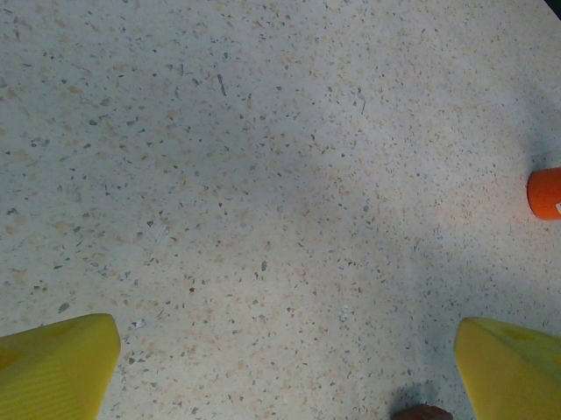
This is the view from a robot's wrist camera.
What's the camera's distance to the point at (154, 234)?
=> 16.3 centimetres or so.
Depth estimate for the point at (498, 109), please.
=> It's roughly 33.3 centimetres from the lens.
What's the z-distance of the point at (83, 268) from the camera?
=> Depth: 14.7 centimetres.
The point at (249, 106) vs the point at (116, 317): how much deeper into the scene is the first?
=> About 4.5 centimetres further away.
